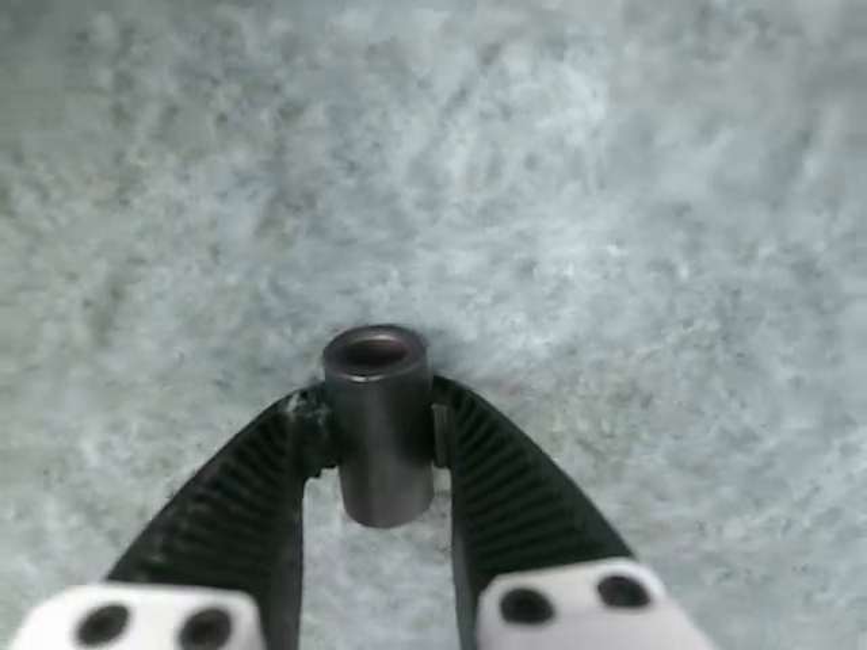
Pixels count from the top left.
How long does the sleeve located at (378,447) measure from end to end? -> 3.9 cm end to end.
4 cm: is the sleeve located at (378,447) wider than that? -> Nope.
